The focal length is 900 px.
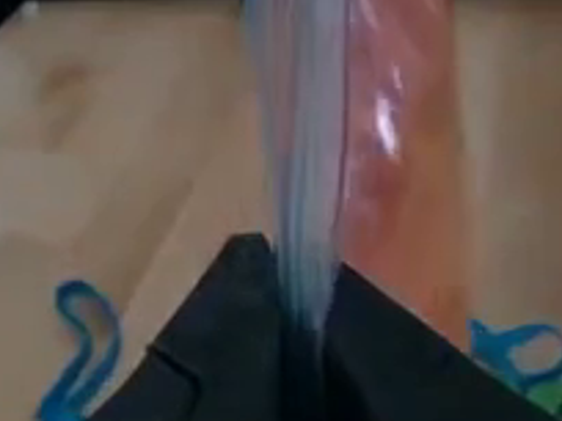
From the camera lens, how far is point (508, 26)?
48.4 cm

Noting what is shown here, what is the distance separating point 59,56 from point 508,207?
30.1 cm

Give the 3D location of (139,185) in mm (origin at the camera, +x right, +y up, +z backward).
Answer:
(-70, 12, -429)

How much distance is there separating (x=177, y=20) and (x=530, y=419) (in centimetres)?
51.4

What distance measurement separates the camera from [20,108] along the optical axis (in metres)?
0.503

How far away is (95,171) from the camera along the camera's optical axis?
1.462 ft

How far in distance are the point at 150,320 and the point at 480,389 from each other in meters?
0.300

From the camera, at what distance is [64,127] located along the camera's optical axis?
48.0 cm

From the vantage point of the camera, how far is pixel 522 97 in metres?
0.435

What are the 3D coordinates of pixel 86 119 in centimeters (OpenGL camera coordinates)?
(-10.8, 5.0, -48.3)

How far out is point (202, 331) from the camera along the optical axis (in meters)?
0.079

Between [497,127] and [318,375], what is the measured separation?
35.6 cm

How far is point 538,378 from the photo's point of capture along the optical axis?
1.020 ft

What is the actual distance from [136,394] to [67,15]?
1.833ft

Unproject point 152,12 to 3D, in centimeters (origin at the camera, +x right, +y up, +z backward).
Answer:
(-8.5, 13.0, -57.2)

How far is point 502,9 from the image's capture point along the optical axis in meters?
0.500

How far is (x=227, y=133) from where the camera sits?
45.2 centimetres
